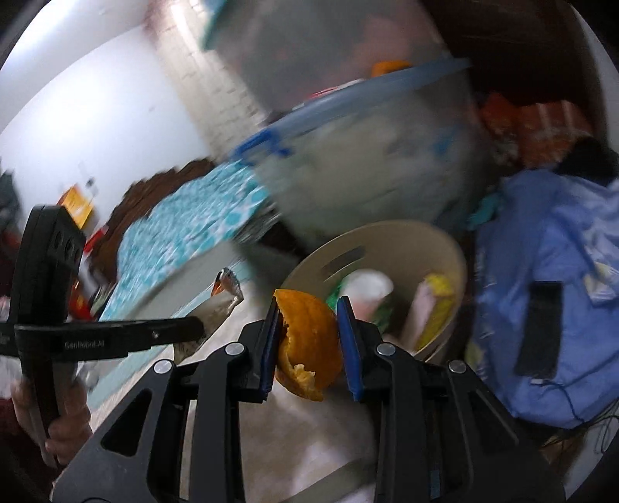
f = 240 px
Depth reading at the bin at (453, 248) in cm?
20.9
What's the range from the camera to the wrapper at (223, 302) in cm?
17.0
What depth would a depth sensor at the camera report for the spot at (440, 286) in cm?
23.1
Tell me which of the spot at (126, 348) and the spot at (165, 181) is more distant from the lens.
spot at (165, 181)
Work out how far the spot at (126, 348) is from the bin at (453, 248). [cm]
27.8
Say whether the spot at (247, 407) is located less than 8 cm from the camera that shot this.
no
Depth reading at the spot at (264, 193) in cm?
68.2
